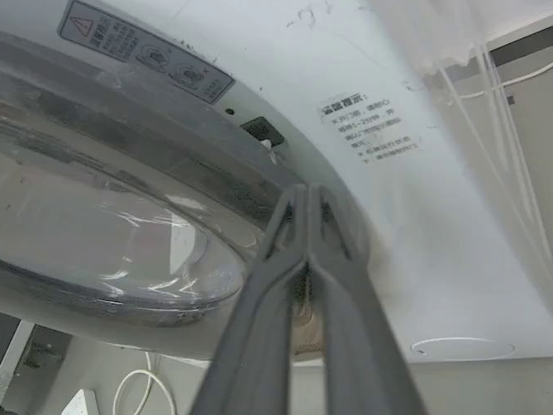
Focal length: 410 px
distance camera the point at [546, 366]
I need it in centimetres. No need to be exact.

That's 48 centimetres.

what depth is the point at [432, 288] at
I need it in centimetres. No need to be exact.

The depth is 30 centimetres.

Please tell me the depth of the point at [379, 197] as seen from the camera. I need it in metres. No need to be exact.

About 0.21 metres.

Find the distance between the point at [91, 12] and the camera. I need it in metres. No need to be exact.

Somewhere near 0.14 metres.

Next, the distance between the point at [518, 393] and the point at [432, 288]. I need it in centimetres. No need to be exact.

Somewhere around 31 centimetres.

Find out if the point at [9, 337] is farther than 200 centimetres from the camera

No

